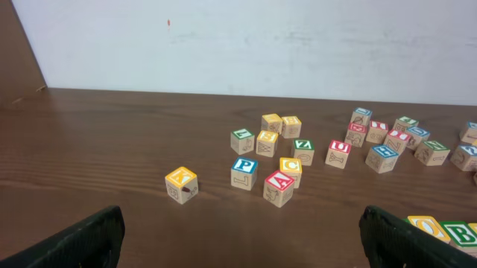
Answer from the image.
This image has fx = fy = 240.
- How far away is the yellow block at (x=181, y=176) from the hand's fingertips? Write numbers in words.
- twenty-three centimetres
